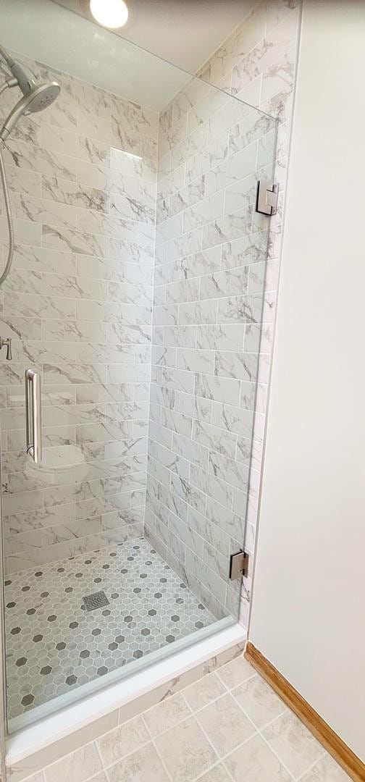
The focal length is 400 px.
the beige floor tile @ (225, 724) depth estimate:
128.4 cm
